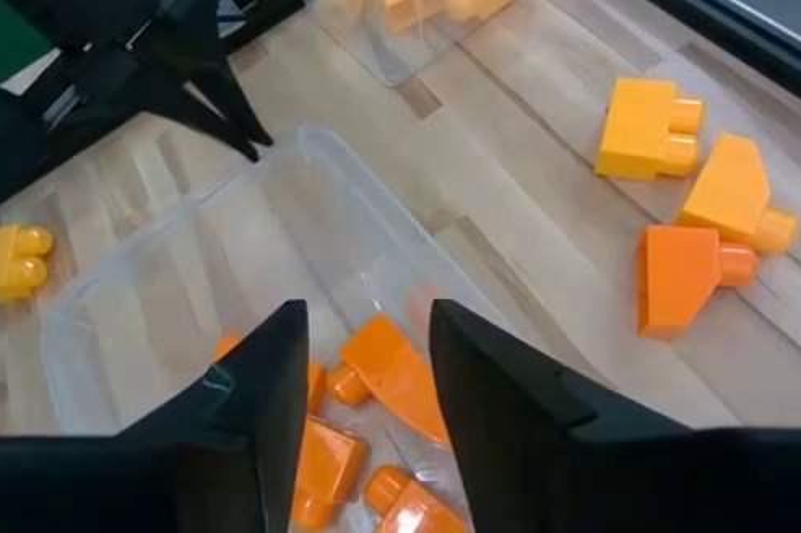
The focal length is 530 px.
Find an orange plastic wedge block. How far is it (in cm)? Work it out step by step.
Position in the image: (688, 264)
Edge pixels: (639, 283), (748, 283)
Size in pixels = 748 − 639 = 109 px
True size ≈ 6.1 cm
Depth = focal length × true size ÷ size in pixels = 530 × 6.1 ÷ 109 = 29.7 cm
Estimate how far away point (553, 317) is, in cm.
34.4
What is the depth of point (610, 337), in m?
0.329
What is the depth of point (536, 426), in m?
0.065
